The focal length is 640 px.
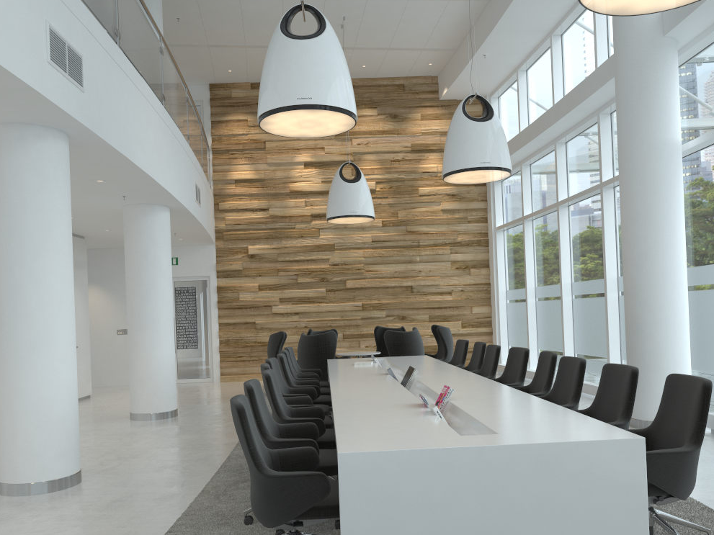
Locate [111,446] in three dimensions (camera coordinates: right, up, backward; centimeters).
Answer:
(-281, -204, -718)

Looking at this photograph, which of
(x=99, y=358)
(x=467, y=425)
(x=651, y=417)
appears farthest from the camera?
(x=99, y=358)

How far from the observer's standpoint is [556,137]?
437 inches

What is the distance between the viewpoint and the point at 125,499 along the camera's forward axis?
4948 millimetres

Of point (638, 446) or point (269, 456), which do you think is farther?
point (269, 456)

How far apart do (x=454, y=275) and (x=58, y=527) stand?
36.4 feet

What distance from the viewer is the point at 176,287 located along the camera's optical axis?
14417 millimetres

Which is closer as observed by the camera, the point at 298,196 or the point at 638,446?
the point at 638,446

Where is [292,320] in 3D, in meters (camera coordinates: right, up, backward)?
(-1.44, -1.18, -14.26)

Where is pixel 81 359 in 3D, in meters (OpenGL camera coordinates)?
(-5.14, -1.72, -11.82)

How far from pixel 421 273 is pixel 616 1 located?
10847mm

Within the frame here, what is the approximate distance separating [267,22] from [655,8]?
9.13 meters

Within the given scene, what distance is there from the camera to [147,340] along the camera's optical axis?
356 inches

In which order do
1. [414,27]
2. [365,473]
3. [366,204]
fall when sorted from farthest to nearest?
1. [414,27]
2. [366,204]
3. [365,473]

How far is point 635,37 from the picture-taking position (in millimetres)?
7235

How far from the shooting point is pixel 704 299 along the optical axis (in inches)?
288

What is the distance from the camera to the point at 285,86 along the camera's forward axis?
5351 mm

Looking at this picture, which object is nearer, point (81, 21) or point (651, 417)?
point (81, 21)

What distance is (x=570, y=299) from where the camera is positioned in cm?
1098

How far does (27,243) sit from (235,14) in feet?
24.4

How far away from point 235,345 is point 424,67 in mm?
7387

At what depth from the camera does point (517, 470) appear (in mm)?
3023

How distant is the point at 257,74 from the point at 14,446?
10.7 m
